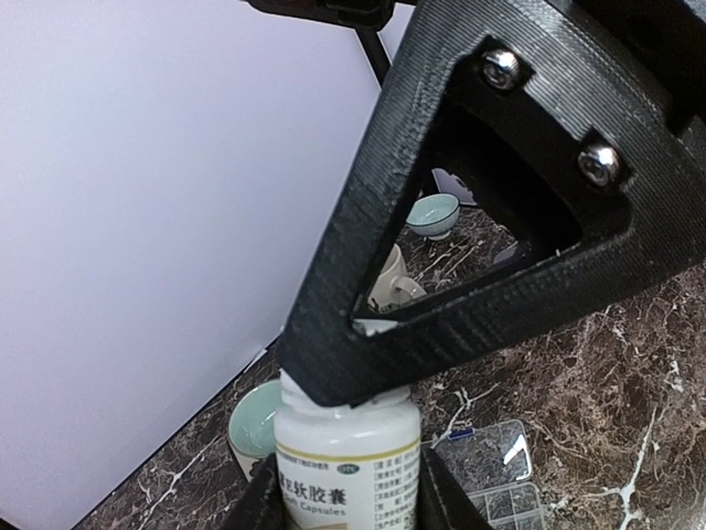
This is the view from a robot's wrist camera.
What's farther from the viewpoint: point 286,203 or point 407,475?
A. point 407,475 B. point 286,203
B. point 286,203

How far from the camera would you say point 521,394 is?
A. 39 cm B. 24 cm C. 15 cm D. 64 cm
A. 39 cm

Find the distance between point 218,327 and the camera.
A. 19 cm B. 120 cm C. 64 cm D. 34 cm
C. 64 cm

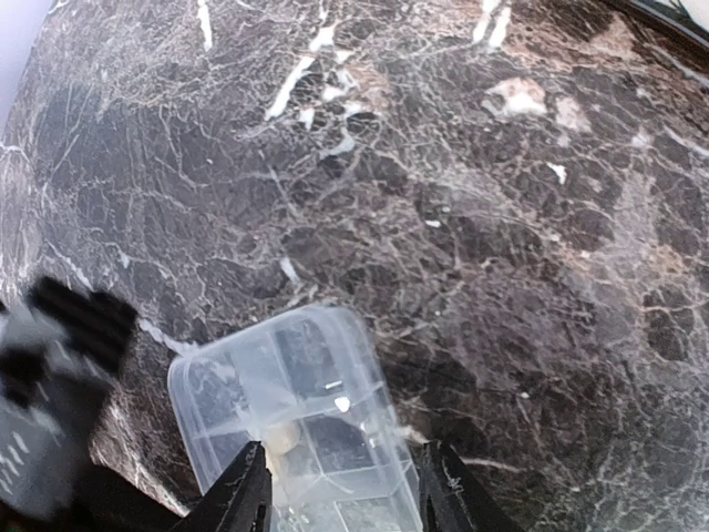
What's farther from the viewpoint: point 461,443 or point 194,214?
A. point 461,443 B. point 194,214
B. point 194,214

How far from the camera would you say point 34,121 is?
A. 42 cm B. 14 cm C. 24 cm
C. 24 cm

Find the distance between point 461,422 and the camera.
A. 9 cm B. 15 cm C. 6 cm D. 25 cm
A. 9 cm

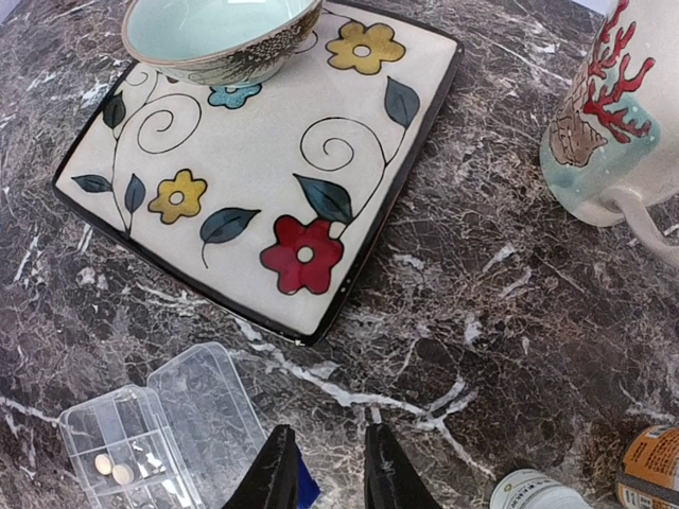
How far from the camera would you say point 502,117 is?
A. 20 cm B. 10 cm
A. 20 cm

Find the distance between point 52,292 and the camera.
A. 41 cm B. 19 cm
B. 19 cm

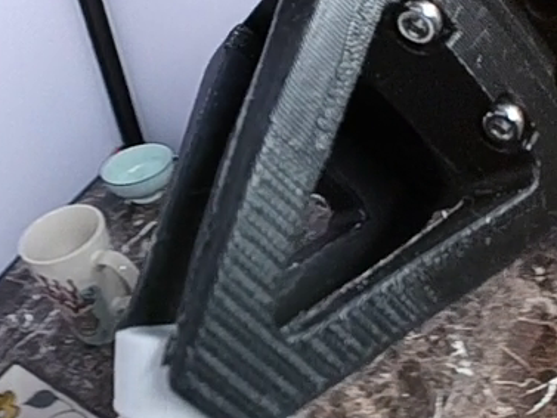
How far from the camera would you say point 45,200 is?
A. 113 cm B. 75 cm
B. 75 cm

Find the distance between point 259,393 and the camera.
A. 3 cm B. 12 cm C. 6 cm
C. 6 cm

